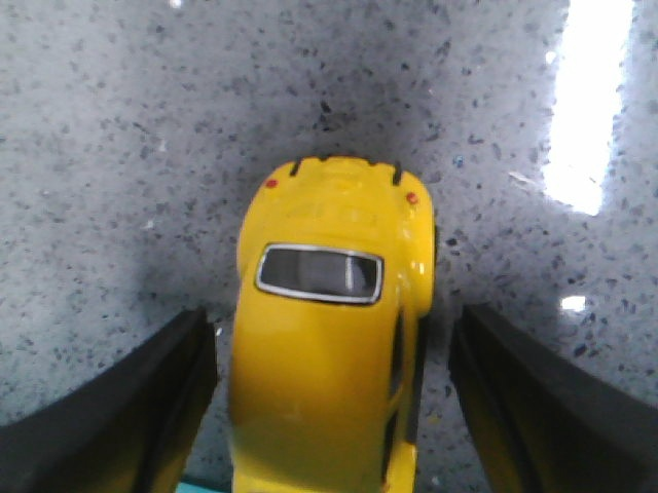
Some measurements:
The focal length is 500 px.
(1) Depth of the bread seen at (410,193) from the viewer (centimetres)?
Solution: no bread in this image
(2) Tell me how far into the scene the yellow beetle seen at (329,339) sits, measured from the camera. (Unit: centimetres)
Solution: 9.6
